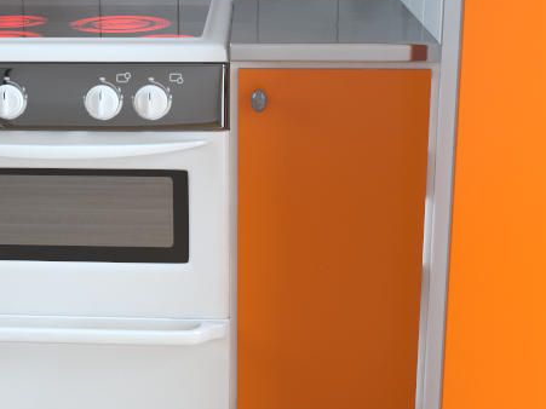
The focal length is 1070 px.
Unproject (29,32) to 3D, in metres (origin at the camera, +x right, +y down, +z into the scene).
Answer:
(-0.45, -0.32, 1.95)

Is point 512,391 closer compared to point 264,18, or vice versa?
point 512,391

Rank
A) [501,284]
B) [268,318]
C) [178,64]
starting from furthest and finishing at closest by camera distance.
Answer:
[268,318] > [178,64] > [501,284]

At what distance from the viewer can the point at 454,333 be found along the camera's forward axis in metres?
1.76

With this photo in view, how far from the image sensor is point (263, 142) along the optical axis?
192cm

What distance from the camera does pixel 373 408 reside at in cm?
209

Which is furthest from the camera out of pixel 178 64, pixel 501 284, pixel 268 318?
pixel 268 318

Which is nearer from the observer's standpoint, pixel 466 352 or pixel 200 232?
pixel 466 352

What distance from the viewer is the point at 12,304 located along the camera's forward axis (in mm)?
2012

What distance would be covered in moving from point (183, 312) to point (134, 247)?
0.51 feet

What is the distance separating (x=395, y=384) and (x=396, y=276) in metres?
0.22

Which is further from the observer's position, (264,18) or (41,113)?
(264,18)

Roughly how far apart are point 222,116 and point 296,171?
165 millimetres

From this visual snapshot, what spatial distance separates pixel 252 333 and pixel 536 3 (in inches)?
32.2

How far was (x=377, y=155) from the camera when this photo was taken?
1.93 meters

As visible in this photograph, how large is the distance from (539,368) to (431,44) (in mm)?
559

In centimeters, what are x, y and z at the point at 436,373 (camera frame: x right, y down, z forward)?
(28, 29, 195)

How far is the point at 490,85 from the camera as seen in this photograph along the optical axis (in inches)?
64.0

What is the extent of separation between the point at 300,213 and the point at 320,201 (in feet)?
0.14

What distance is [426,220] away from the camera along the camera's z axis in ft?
6.50

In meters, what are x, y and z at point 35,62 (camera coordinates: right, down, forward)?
(-0.42, -0.25, 1.87)

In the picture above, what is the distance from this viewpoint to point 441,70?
1875 millimetres

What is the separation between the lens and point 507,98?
1630 millimetres
